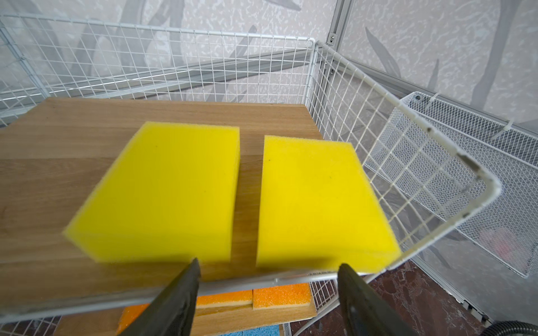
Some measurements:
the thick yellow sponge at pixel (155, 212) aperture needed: 7.2cm
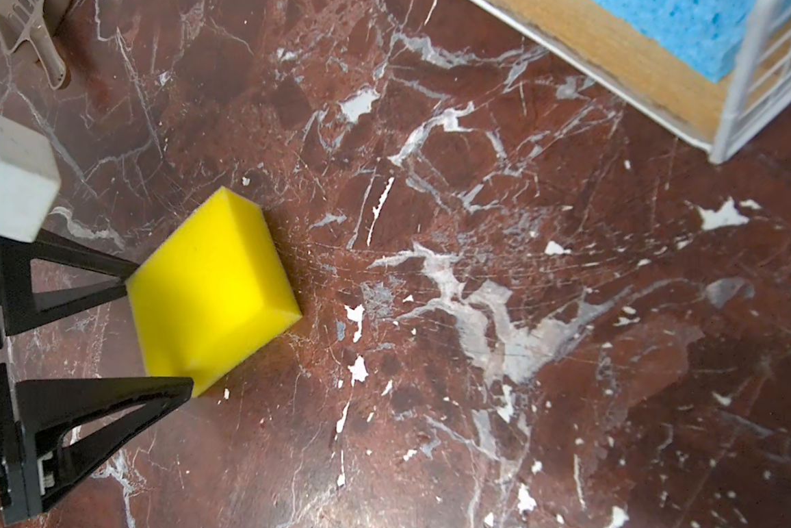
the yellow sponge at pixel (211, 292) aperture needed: 9.0cm
